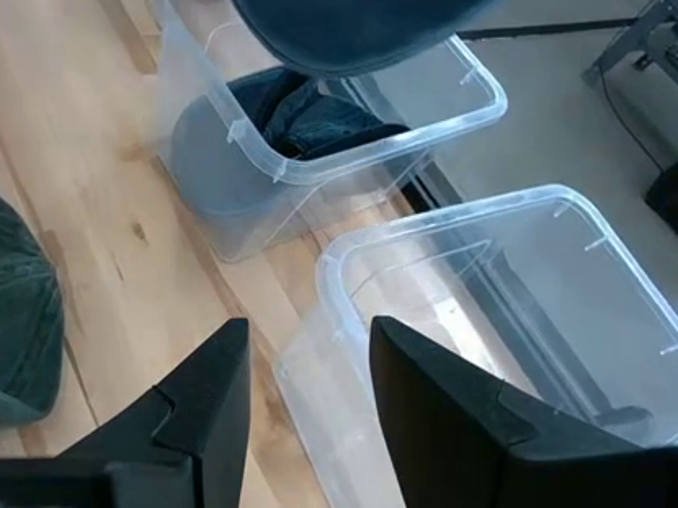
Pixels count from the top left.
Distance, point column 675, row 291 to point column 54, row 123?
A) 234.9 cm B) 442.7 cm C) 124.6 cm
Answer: A
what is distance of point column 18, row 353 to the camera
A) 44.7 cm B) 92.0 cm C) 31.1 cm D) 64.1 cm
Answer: C
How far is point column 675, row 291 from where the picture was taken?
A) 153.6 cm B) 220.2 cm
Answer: B
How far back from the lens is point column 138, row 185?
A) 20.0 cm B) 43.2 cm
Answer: B
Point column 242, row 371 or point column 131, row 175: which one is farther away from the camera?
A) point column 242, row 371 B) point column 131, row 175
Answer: B
